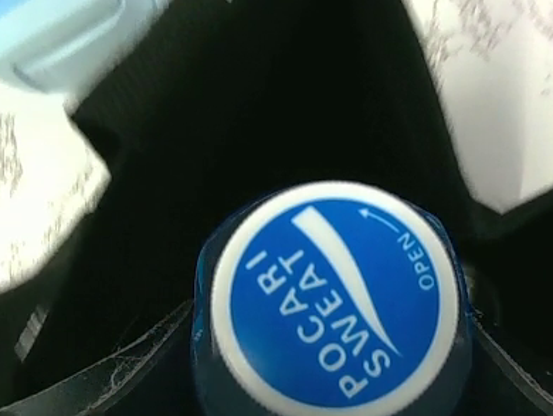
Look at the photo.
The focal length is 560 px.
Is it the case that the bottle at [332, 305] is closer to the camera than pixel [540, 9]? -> Yes.
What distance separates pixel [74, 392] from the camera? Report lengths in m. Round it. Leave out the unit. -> 0.09
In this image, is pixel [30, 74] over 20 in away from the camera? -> No.
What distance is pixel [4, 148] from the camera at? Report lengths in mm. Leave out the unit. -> 435
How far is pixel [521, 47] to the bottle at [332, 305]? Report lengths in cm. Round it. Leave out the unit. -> 38
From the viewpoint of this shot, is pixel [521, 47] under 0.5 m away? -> Yes.
